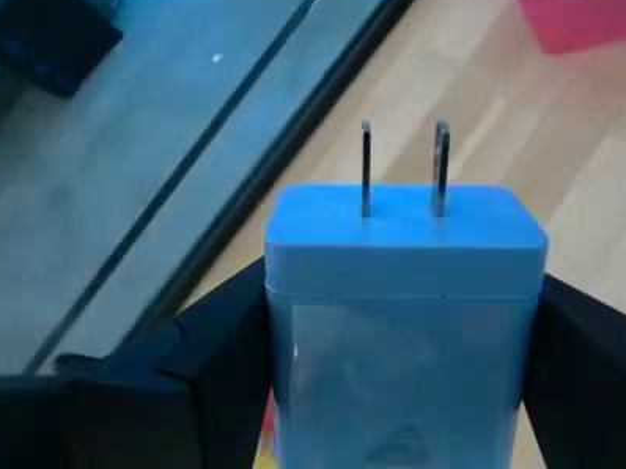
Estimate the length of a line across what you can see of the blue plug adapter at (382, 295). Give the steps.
True size ≈ 4.3 cm
Opposite edges: (268, 295), (538, 295)
Size in the image = 538 − 268 = 270 px
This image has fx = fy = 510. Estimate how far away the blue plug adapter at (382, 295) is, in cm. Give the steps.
Depth = focal length × true size / size in the image = 510 × 4.3 / 270 = 8.1 cm
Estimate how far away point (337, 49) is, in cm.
183.8
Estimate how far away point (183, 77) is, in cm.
220.0
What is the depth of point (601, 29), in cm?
38.9
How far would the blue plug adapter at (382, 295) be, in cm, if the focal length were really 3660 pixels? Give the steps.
Depth = focal length × true size / size in the image = 3660 × 4.3 / 270 = 58.3 cm
